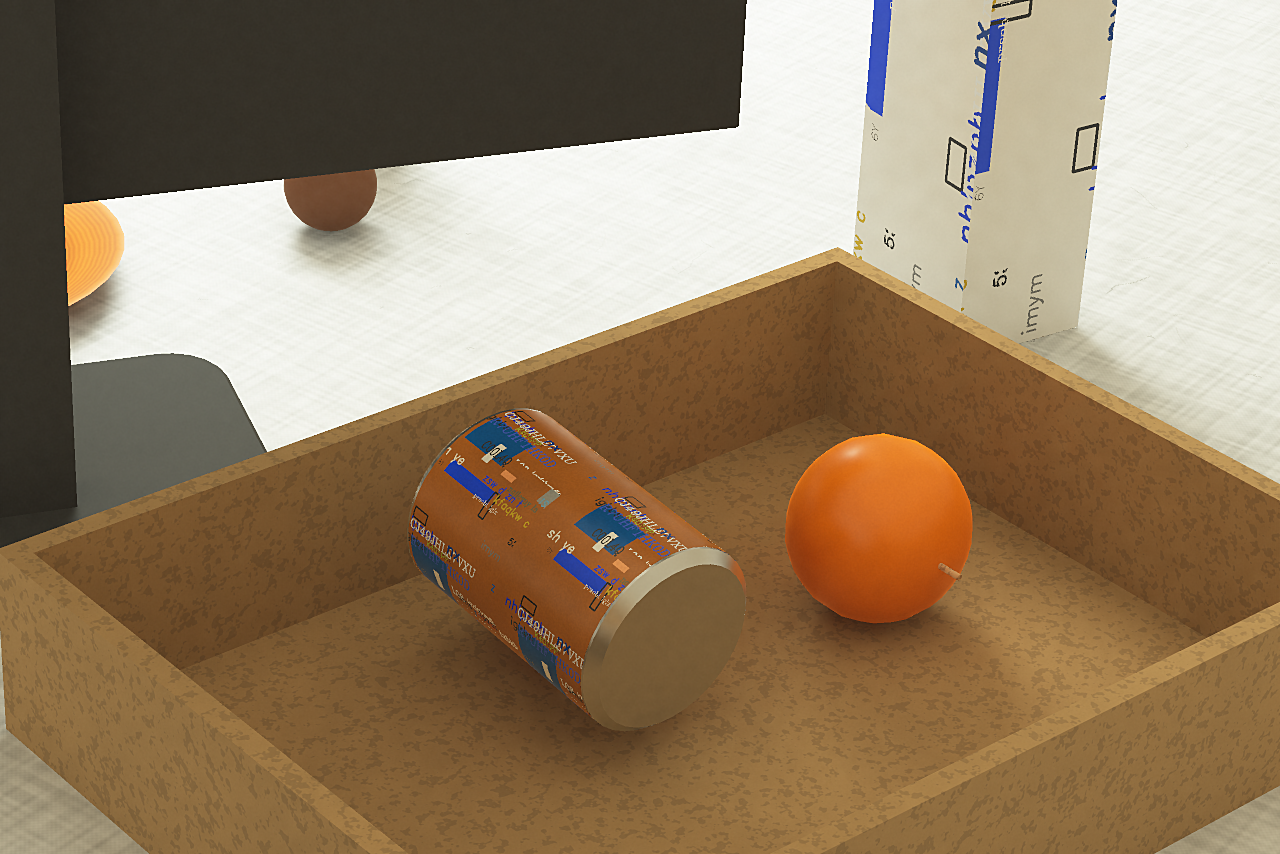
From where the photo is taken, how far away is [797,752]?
1212 millimetres

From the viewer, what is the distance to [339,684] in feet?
4.056

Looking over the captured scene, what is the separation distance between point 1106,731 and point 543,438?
0.230 metres

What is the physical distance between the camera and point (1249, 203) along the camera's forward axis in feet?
5.350

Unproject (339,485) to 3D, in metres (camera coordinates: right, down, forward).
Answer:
(-0.111, 0.022, 1.255)

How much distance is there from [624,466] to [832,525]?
0.133 m

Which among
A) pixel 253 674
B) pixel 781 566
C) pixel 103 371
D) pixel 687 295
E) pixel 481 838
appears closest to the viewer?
pixel 481 838

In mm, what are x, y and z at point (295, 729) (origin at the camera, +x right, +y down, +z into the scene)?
(-123, 108, 1210)

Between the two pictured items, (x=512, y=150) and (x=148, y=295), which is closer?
(x=512, y=150)

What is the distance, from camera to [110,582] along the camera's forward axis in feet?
3.936

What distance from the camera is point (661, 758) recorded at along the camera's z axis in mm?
1205

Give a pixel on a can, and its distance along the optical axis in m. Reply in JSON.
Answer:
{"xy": [577, 569], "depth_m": 1.163}

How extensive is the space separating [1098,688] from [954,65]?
304 millimetres

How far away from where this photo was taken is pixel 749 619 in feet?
4.220

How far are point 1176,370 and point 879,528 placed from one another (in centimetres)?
28.5

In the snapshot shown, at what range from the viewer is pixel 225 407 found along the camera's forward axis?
4.578ft

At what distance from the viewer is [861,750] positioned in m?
1.214

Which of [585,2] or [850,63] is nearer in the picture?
[585,2]
